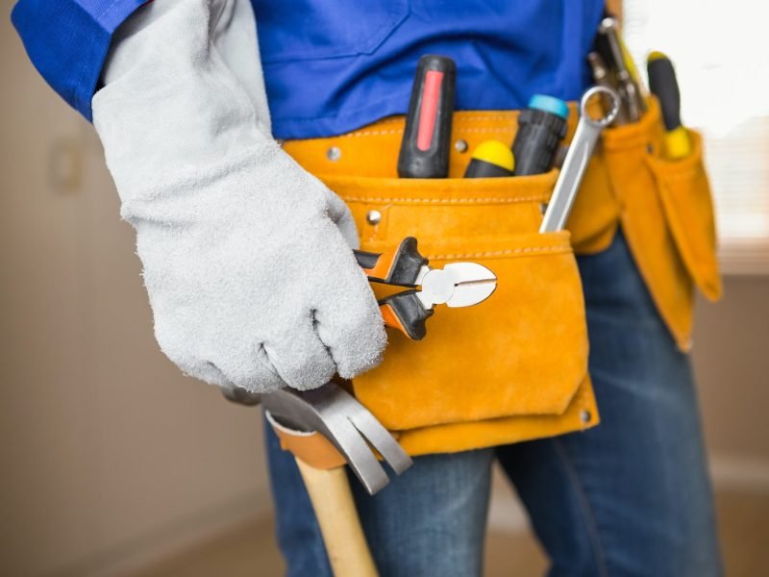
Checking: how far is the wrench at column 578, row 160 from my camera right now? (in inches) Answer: 34in
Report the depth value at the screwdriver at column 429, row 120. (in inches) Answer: 32in
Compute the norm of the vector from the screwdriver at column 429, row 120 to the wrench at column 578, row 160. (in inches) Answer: 5in
